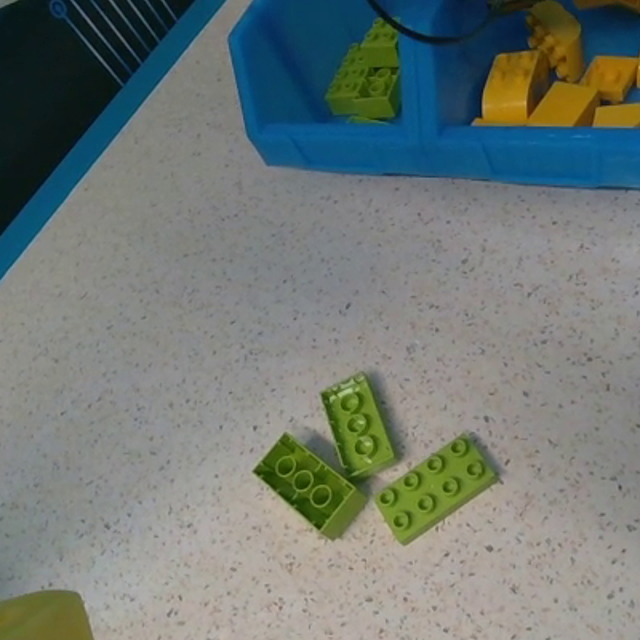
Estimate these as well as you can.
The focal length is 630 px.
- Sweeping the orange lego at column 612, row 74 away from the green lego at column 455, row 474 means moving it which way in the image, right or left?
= right
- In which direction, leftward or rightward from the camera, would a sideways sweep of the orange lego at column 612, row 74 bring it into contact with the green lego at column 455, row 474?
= leftward
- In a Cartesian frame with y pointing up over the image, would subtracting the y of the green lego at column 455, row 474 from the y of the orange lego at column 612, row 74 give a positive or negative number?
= positive
